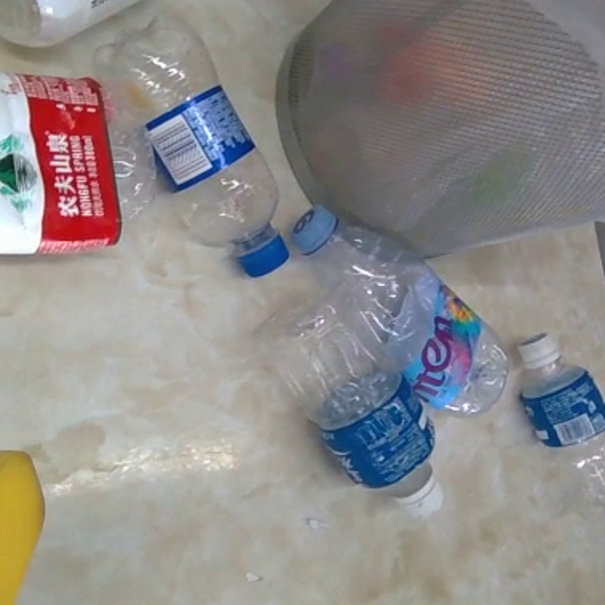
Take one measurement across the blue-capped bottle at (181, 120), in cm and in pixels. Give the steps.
Actual span ≈ 15.6 cm
Endpoints: (135, 30), (262, 275)
Apparent span = √((262 - 135)² + (275 - 30)²) = 276 px
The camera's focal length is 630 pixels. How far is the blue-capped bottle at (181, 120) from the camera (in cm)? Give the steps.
Distance = focal length · actual span / apparent span = 630 · 15.6 / 276 = 35.6 cm
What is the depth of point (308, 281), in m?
0.438
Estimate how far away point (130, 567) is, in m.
0.318
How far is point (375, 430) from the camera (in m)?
0.373
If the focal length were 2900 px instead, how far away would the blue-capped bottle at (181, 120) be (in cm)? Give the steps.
Distance = focal length · actual span / apparent span = 2900 · 15.6 / 276 = 163.9 cm
